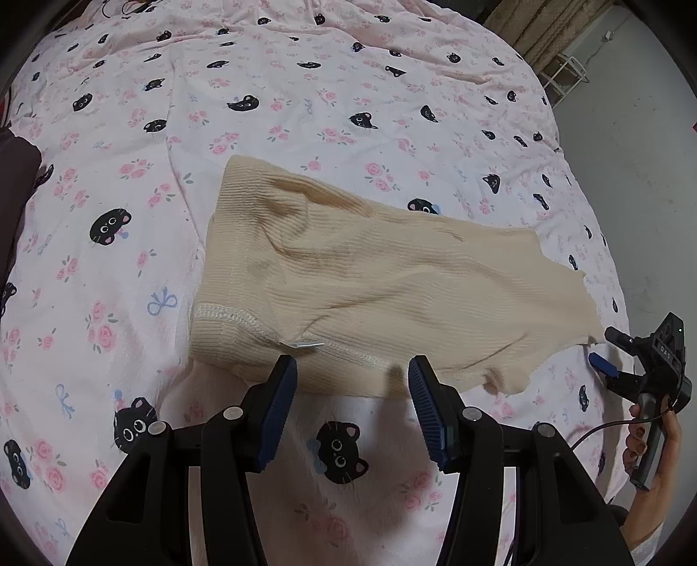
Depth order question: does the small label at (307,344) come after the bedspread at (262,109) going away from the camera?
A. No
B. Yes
A

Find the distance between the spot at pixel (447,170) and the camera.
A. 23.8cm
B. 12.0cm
A

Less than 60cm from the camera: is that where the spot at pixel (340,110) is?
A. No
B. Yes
B

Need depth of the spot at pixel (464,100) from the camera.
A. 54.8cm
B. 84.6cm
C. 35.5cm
C

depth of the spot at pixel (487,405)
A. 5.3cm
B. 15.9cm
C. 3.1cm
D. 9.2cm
B

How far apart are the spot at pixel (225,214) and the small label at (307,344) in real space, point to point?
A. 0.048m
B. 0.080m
B

